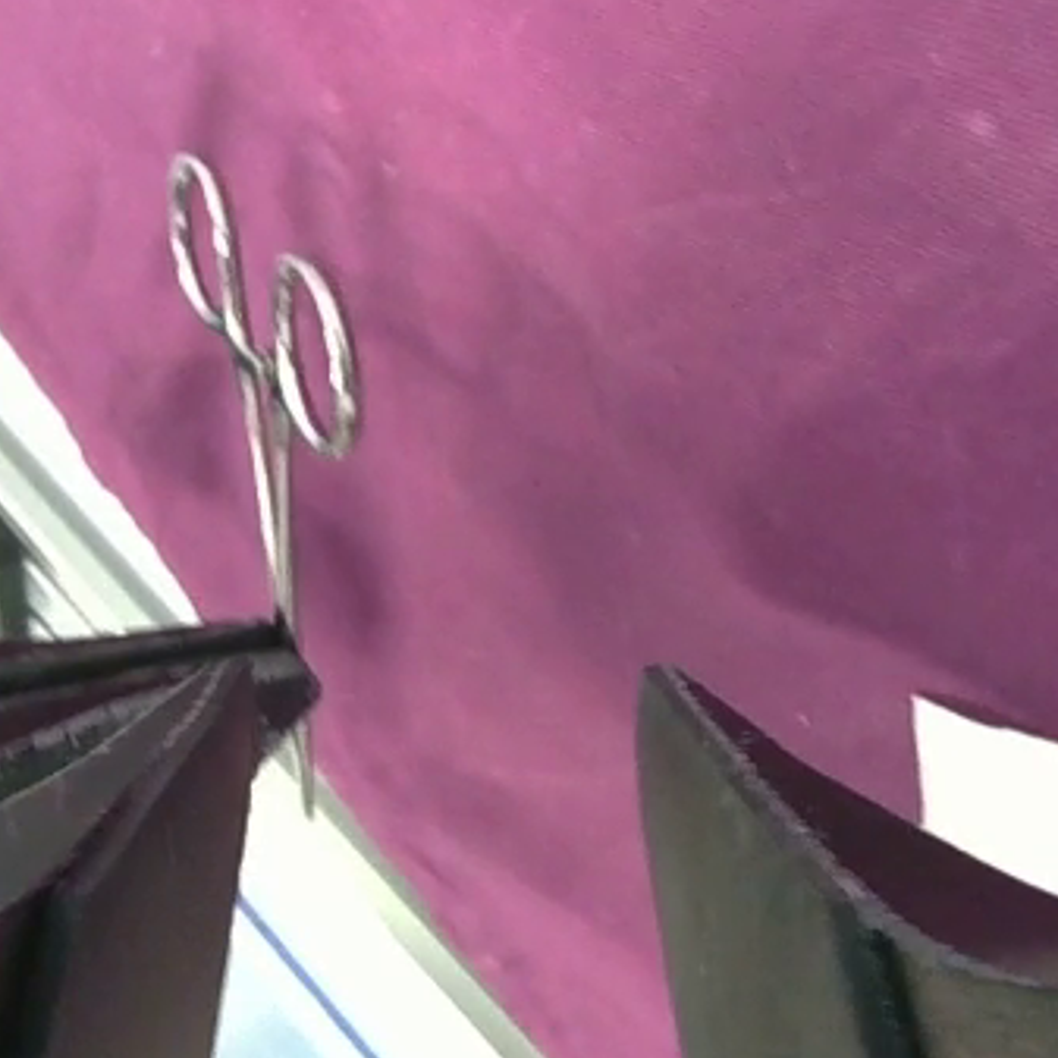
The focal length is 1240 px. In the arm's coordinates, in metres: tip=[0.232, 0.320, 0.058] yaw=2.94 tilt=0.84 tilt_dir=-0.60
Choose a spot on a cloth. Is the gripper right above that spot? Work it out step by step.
Cloth: pixel (858, 196)
Where the gripper would land: (673, 547)
Gap right in the image ~ 0.019 m
Gap up in the image ~ 0.055 m
Image right, in the arm's axes = (cos(yaw), sin(yaw)) = (cos(2.94), sin(2.94)) = (-0.980, 0.200)
Image up, in the arm's axes = (-sin(yaw), cos(yaw)) = (-0.200, -0.980)
Move = gap right * image right + gap up * image up = 0.019 * (-0.980, 0.200) + 0.055 * (-0.200, -0.980) = (-0.030, -0.050) m
Goal = tip + move = (0.232, 0.320) + (-0.030, -0.050) = (0.202, 0.270) m
Distance to move = sqrt((-0.030)**2 + (-0.050)**2) = 0.058 m
Lined up (within 0.02 m)? 0.058 >= 0.02, so no
